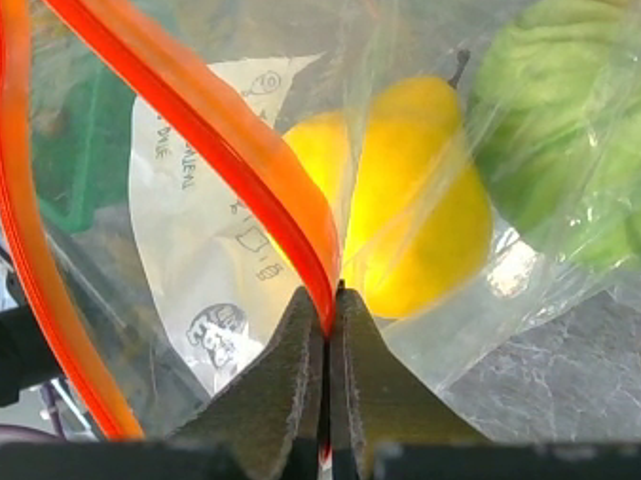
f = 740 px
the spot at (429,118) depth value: 246 millimeters
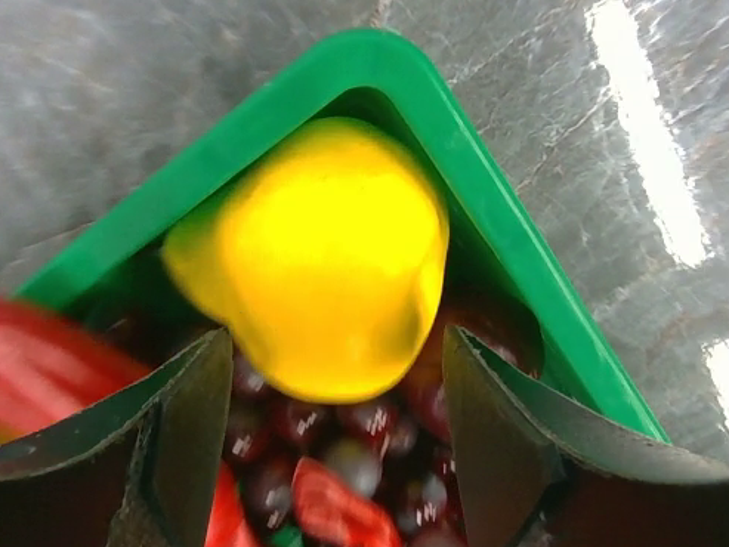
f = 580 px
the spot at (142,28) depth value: 175 millimeters
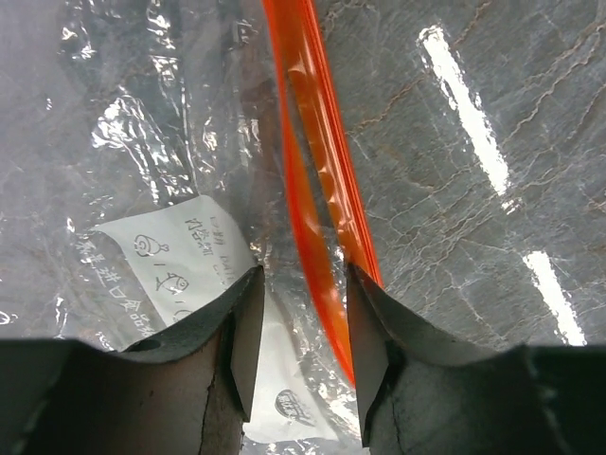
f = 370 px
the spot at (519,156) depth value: 128 millimeters
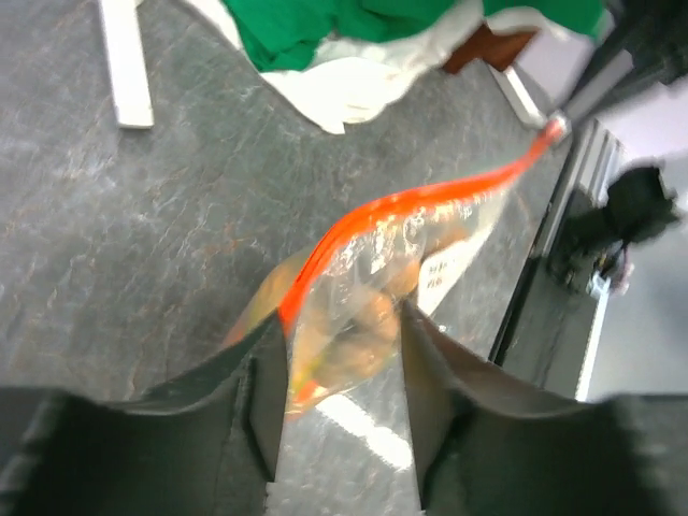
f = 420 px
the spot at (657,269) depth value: 711 millimeters
